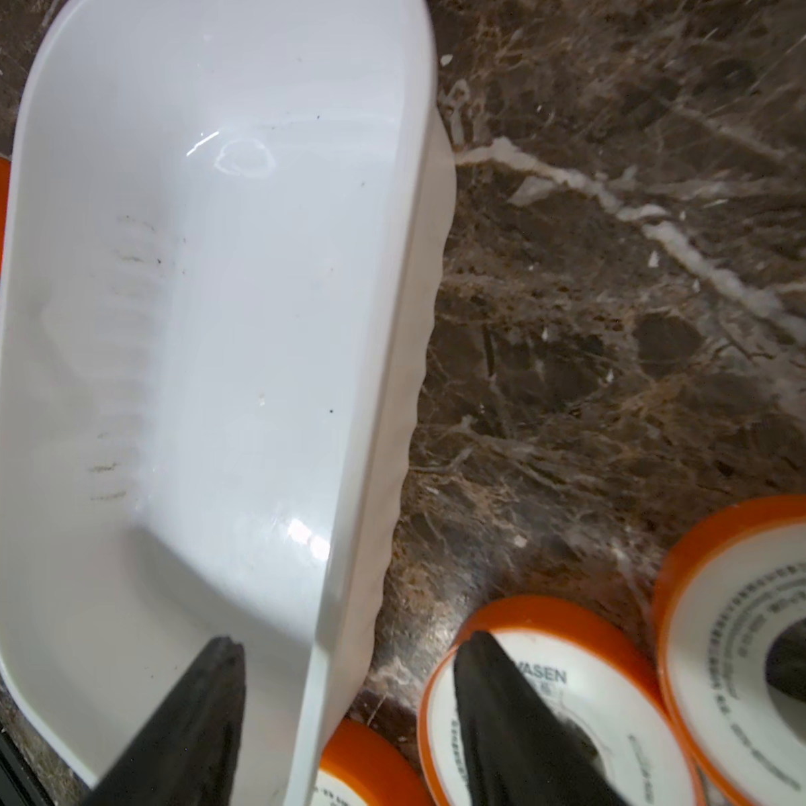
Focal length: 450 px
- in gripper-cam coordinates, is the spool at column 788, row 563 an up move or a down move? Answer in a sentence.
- In the camera picture, the vertical way to aim at the spool at column 788, row 563 is up.
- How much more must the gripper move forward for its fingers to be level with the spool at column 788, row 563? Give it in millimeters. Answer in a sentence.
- Along the gripper's pointing direction, the spool at column 788, row 563 lies ahead of the fingertips by 14 millimetres.
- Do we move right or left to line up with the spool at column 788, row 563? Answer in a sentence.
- To grasp the spool at column 788, row 563, the jaws have to slide right.
